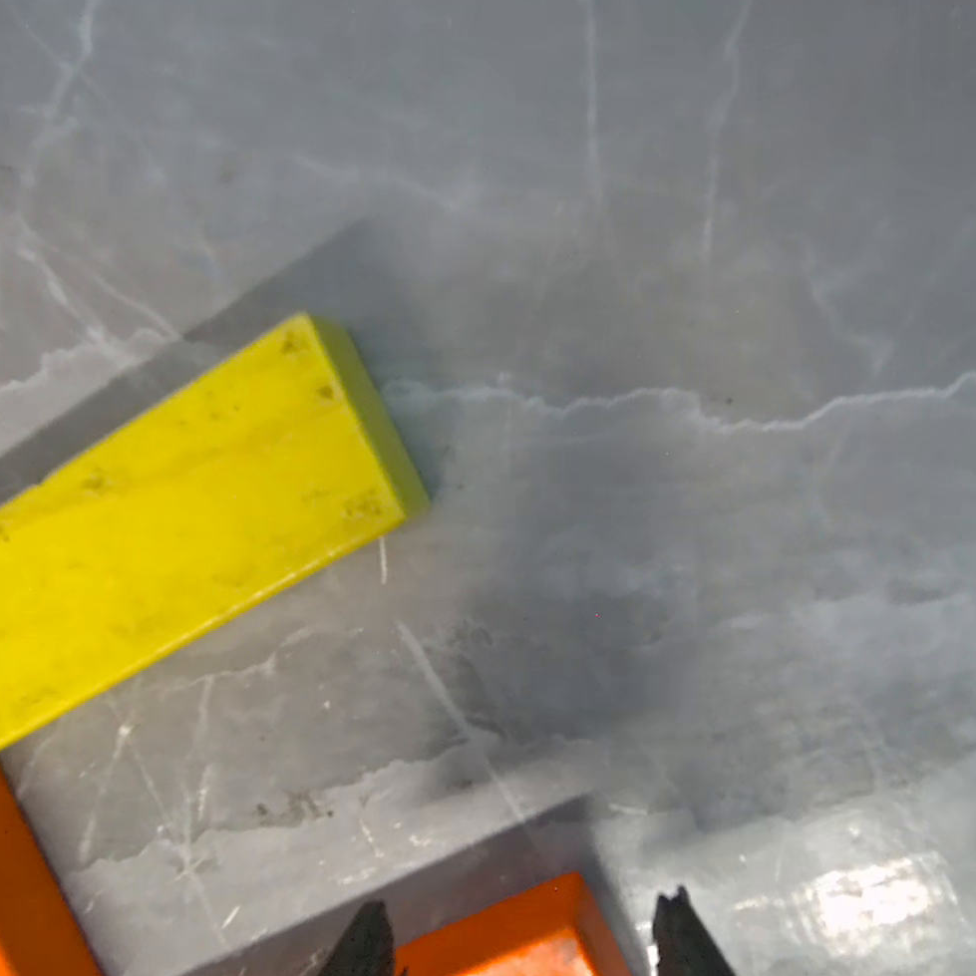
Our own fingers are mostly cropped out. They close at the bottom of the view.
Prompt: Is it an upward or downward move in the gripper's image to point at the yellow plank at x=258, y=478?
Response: up

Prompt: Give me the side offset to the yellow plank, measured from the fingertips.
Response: left by 3.8 cm

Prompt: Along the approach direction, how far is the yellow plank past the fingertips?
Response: 2.6 cm

